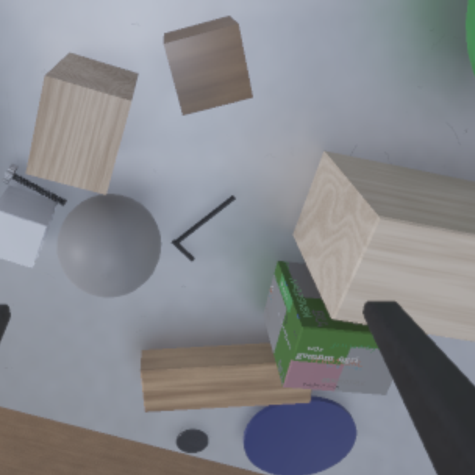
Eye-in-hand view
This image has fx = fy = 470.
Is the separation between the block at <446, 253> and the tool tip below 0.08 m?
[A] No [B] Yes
A
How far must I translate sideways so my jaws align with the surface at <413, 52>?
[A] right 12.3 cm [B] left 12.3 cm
A
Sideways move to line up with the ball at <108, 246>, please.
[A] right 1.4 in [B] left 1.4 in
B
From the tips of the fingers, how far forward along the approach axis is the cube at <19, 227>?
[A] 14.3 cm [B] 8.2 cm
A
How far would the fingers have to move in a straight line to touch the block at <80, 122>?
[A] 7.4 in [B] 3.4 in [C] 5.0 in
C
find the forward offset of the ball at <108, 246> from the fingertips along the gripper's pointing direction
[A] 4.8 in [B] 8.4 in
A
